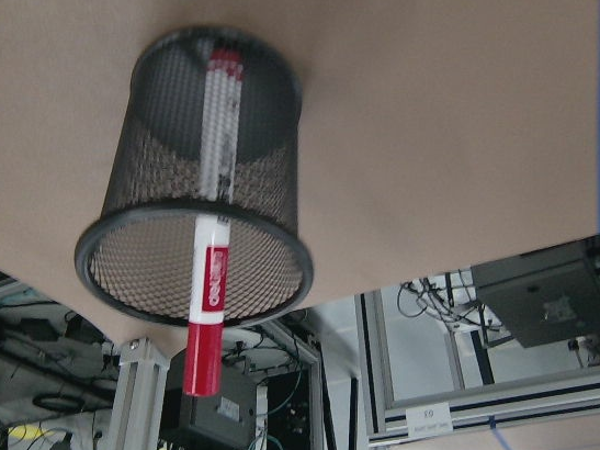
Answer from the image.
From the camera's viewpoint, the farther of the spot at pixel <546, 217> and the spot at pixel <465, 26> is the spot at pixel <546, 217>.
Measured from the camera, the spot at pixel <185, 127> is 20.6 cm away.
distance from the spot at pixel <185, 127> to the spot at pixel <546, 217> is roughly 26.8 cm
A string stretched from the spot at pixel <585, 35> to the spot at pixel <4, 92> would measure 29.3 cm.
